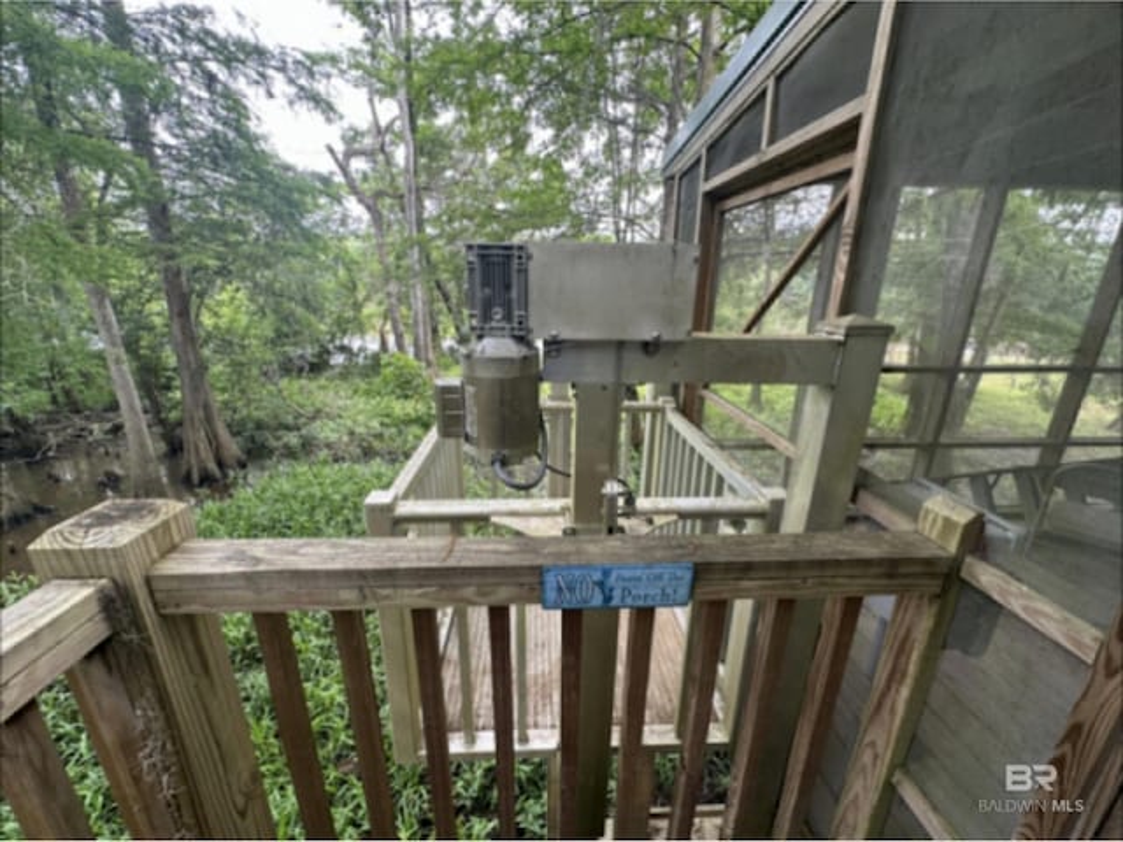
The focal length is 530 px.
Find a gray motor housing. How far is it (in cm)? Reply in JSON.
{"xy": [502, 399], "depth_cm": 97.0}
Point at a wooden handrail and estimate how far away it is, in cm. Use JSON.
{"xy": [520, 569], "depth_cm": 71.6}
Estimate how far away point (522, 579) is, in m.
0.720
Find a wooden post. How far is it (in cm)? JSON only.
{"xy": [809, 513], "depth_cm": 123.3}
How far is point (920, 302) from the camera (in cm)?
135.4
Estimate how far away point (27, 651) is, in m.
0.571
